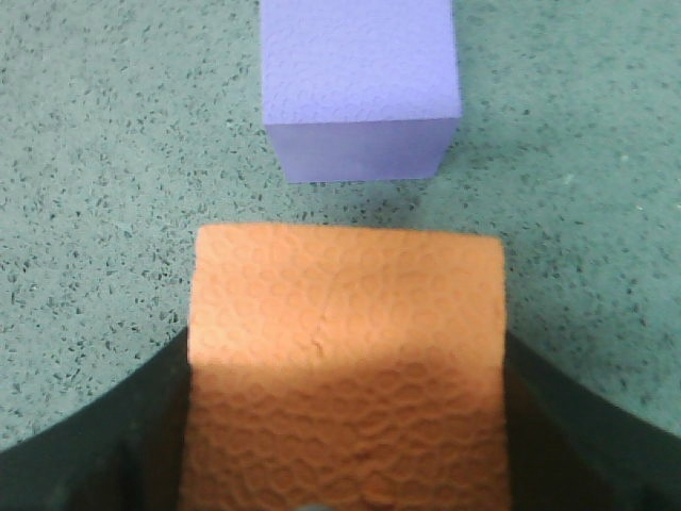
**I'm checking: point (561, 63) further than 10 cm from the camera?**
Yes.

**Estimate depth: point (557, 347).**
The depth is 19.9 cm.

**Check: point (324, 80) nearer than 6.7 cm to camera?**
No.

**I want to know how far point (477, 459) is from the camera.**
Somewhere near 8.9 cm.

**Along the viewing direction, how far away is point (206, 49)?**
Roughly 23.1 cm from the viewpoint.

